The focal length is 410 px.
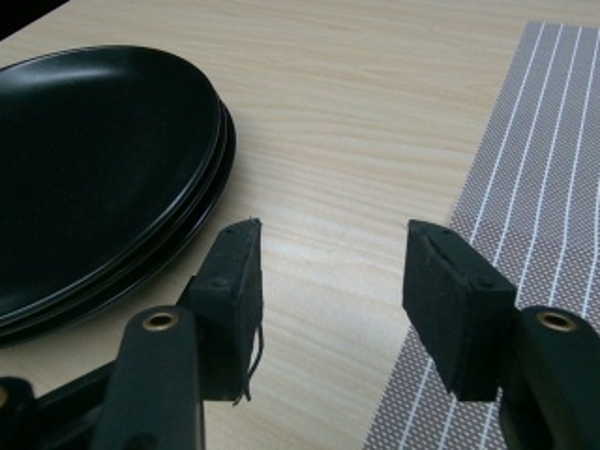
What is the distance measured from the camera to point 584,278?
18.2cm

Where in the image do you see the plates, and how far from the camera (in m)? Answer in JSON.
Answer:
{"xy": [44, 179], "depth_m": 0.240}

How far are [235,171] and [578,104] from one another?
0.221 metres

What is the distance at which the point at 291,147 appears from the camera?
0.862 ft

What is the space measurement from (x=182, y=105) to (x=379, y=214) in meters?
0.132

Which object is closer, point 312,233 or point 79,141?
point 312,233

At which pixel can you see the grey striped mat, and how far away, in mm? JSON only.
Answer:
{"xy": [597, 169], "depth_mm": 221}

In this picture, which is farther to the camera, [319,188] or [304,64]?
[304,64]

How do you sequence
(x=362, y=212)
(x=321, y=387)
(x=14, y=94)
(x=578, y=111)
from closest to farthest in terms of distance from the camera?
(x=321, y=387) → (x=362, y=212) → (x=578, y=111) → (x=14, y=94)

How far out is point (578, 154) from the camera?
0.753 ft

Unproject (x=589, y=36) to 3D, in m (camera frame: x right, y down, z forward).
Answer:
(0.216, -0.141, 0.301)

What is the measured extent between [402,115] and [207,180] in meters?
0.143

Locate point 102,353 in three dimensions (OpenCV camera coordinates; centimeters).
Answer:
(-9.1, 5.9, 18.7)

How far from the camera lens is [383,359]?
6.72 inches

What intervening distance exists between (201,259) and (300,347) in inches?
2.86

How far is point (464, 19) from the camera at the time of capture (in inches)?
13.37

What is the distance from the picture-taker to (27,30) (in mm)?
428

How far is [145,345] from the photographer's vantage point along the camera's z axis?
0.202ft

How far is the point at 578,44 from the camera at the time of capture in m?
0.297
